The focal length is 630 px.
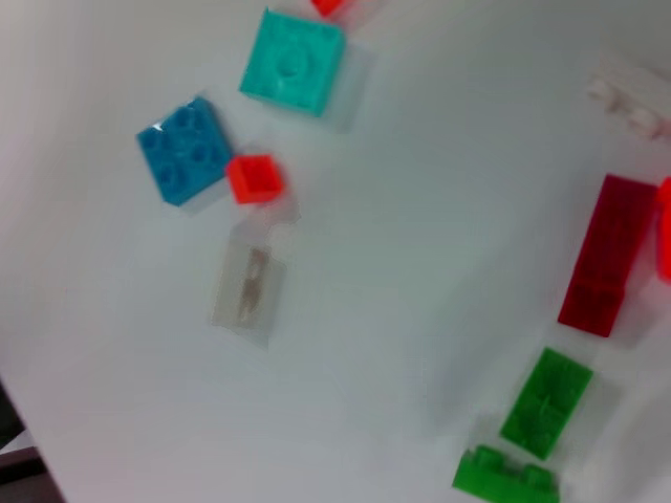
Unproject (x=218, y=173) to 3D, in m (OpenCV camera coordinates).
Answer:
(-0.047, -0.032, 0.244)

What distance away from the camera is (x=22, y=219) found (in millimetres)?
279

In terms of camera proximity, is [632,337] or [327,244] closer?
[632,337]

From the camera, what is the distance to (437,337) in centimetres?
21.9

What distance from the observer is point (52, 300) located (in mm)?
270

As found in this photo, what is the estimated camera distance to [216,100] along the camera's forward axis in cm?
25.5

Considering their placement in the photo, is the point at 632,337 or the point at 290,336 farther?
the point at 290,336

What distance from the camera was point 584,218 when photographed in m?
0.208

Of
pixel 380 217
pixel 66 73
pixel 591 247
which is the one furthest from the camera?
pixel 66 73

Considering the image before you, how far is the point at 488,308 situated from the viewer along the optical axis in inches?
8.46

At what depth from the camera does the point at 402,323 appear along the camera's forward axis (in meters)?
0.223

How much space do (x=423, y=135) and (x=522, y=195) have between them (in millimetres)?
41

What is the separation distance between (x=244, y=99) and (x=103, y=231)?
0.266 feet

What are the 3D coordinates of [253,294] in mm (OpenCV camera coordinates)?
(-33, 15, 239)

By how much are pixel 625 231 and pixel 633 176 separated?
2.1cm

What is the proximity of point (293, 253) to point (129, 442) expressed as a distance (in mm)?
100

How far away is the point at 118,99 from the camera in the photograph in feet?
0.881

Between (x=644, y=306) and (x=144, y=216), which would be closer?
(x=644, y=306)

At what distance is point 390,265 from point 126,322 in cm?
11.2

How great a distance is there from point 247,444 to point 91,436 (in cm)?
6.9

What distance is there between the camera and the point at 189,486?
0.797 ft

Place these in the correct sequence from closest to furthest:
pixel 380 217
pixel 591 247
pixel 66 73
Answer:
pixel 591 247
pixel 380 217
pixel 66 73

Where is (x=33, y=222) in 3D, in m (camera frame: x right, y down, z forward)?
(-0.133, -0.014, 0.277)
